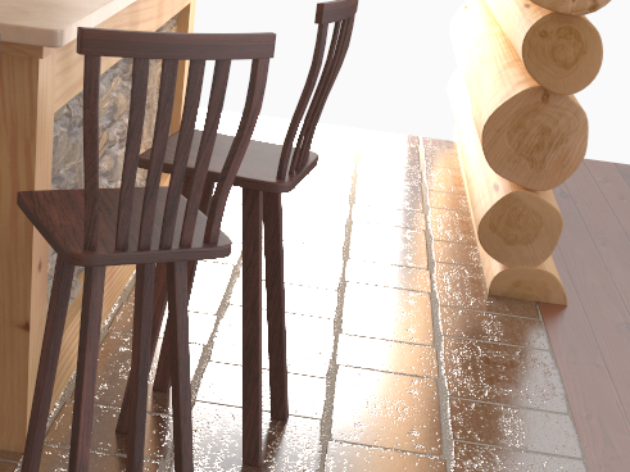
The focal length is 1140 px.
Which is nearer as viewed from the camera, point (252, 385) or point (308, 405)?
point (252, 385)

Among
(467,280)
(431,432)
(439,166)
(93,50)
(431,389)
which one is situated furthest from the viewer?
(439,166)

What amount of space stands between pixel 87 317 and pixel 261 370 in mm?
839

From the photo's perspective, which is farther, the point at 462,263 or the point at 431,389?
the point at 462,263

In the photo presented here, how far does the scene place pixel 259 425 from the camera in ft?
10.6

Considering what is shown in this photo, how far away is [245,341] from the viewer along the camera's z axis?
3166mm

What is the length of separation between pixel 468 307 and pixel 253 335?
169cm

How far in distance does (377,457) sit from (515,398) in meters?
0.71

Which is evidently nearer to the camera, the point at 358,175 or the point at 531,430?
the point at 531,430

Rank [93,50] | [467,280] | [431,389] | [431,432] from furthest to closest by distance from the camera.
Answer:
1. [467,280]
2. [431,389]
3. [431,432]
4. [93,50]

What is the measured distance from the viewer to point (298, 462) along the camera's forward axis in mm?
3303

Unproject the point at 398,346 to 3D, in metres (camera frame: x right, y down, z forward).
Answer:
(0.30, 0.41, 4.18)

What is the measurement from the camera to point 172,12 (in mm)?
4632

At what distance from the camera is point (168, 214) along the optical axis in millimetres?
2371

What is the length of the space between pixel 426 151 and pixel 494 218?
228cm

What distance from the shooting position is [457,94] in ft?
22.6

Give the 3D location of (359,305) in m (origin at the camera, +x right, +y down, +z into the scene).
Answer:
(0.18, 0.28, 4.51)

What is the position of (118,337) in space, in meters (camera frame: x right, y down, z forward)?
(-0.69, 0.36, 3.94)

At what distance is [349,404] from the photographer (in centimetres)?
369

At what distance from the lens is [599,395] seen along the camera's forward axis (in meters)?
4.01

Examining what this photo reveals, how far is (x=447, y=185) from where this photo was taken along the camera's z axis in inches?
248

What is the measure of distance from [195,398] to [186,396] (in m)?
1.00

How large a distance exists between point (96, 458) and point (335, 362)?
109cm
